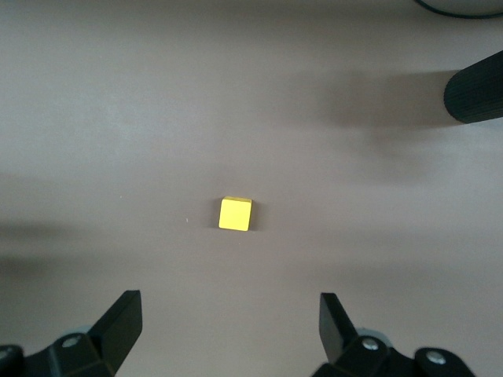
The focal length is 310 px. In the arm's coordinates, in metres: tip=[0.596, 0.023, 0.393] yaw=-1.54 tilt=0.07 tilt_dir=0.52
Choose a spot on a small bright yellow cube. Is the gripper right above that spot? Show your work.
Small bright yellow cube: pixel (236, 208)
Going straight down, the gripper lands at: (252, 210)
Error right in the picture ≈ -0.025 m
Error up in the picture ≈ 0.009 m
Picture right, in the arm's axes = (cos(yaw), sin(yaw)) = (cos(-1.54), sin(-1.54)) = (0.031, -1.000)
Picture up, in the arm's axes = (-sin(yaw), cos(yaw)) = (1.000, 0.031)
Move = error right * picture right + error up * picture up = -0.025 * (0.031, -1.000) + 0.009 * (1.000, 0.031) = (0.008, 0.025) m
Target = tip + move = (0.596, 0.023) + (0.008, 0.025) = (0.604, 0.048) m
Distance to move = sqrt(0.008^2 + 0.025^2) = 0.026 m
Lined up (within 0.02 m)? 0.026 >= 0.02, so no
